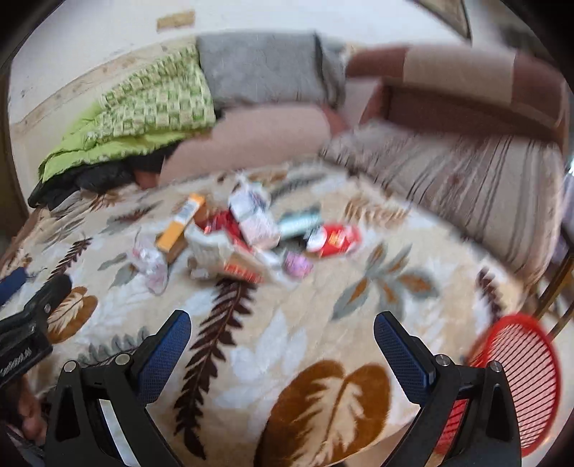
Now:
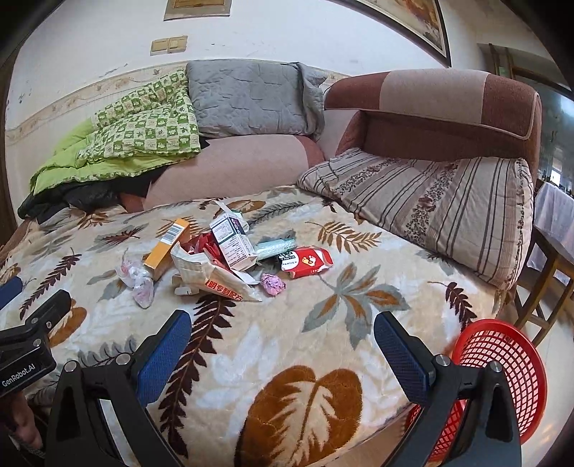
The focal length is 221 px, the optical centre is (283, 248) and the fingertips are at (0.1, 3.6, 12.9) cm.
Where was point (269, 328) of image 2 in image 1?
[295, 316]
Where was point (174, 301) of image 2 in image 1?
[190, 285]
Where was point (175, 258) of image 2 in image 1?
[190, 240]
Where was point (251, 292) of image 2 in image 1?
[274, 275]
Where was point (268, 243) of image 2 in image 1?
[292, 218]
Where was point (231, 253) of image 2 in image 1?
[252, 232]
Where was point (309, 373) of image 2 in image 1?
[338, 369]
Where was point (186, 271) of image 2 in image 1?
[202, 253]
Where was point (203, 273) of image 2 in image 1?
[221, 255]
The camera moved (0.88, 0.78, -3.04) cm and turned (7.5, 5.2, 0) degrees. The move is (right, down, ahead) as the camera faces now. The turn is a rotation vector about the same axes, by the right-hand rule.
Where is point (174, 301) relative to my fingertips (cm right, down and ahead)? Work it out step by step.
In image 1: (190, 285)
Lens distortion: too large to triangulate
Estimated depth ≈ 27.6 cm
Right of the camera ≈ -15.3 cm
Down from the camera ≈ 7.4 cm
Offset = (right, down, depth) − fingertips = (-15.3, 7.4, 27.6) − (0.1, 3.6, 12.9) = (-15.4, 3.8, 14.7) cm
Between the fingers? no
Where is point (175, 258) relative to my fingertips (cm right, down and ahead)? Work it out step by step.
In image 1: (190, 240)
Lens distortion: too large to triangulate
Estimated depth ≈ 23.2 cm
Right of the camera ≈ -12.4 cm
Down from the camera ≈ 1.1 cm
Offset = (right, down, depth) − fingertips = (-12.4, 1.1, 23.2) − (0.1, 3.6, 12.9) = (-12.5, -2.5, 10.3) cm
Between the fingers? no
